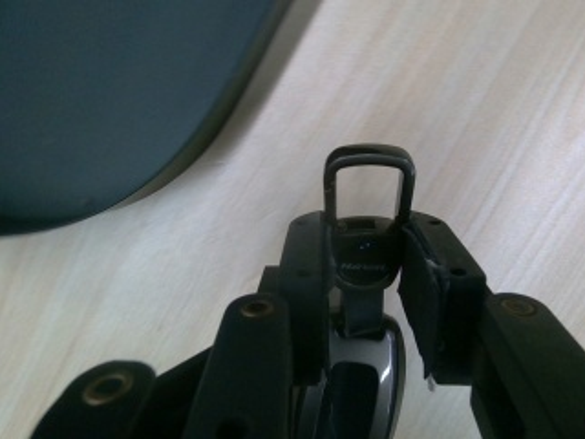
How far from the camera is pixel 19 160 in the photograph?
141mm

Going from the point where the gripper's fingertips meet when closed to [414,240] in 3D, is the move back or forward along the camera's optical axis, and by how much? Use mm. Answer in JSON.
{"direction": "back", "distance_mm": 25}

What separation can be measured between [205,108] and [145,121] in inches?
0.82

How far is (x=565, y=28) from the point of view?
13.5 centimetres

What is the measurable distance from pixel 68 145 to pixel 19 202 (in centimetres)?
2.6

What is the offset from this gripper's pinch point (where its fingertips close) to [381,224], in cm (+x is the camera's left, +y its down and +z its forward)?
(-0.2, -0.6, -1.7)

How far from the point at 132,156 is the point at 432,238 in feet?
0.345

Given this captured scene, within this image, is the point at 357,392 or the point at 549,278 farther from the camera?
the point at 549,278

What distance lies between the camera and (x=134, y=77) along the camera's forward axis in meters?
0.137

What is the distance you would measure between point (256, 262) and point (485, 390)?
0.093 metres

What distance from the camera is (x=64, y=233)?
0.477 feet

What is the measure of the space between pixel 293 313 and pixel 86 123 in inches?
4.23

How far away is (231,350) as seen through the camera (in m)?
0.060

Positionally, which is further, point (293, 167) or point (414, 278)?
point (293, 167)

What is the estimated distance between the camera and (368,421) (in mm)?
101

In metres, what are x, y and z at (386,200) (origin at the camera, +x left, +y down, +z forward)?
(-0.035, -0.007, 0.143)

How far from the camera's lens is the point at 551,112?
139 mm

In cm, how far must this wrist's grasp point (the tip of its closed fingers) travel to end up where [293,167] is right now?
4.4

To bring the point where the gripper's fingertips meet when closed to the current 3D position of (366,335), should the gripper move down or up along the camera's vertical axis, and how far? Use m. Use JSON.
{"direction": "down", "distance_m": 0.024}

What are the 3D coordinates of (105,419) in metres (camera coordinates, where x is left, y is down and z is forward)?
(0.024, 0.026, 0.053)

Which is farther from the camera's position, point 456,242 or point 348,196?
point 348,196

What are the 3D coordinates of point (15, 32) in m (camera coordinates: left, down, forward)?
(0.088, -0.060, 0.134)

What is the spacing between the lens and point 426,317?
8.0cm

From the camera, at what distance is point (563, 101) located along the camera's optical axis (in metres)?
0.138

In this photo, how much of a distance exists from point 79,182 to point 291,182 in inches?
2.85
